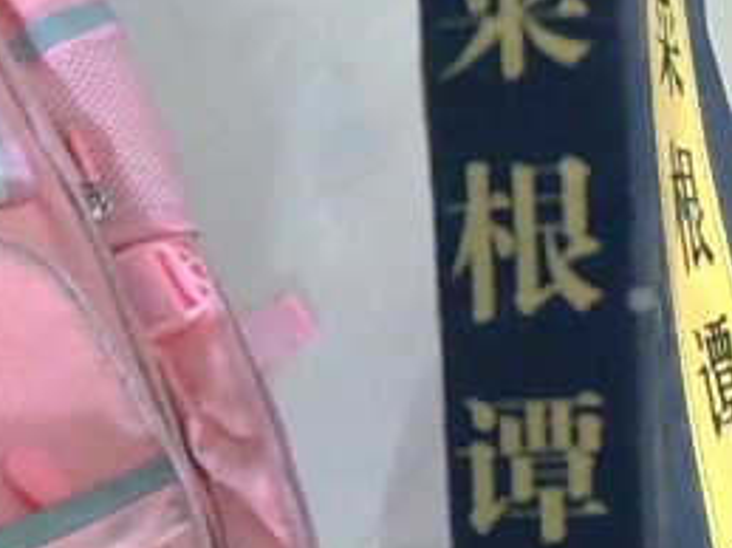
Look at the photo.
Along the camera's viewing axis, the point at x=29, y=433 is 34 centimetres out.
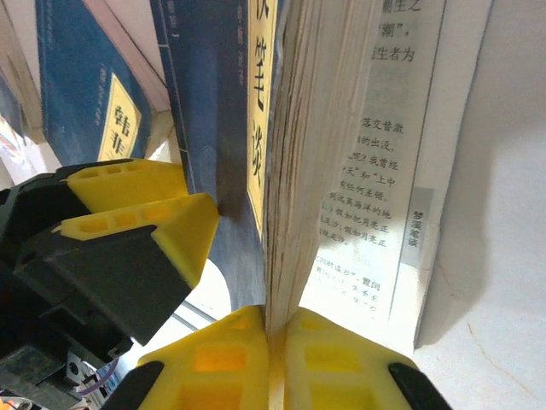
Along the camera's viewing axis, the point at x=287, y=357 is 7 centimetres out.
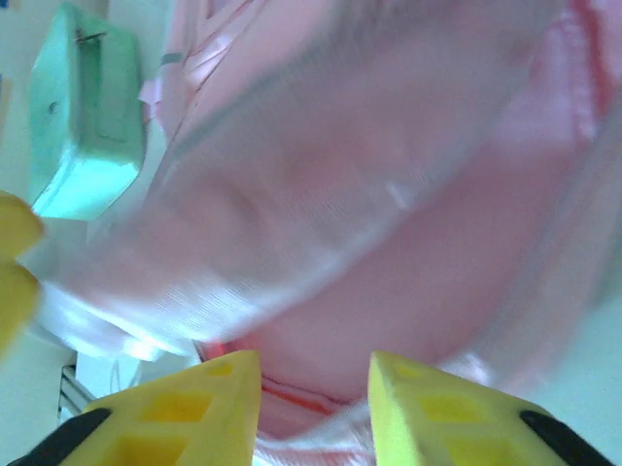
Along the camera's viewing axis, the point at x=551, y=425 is 6 centimetres out.
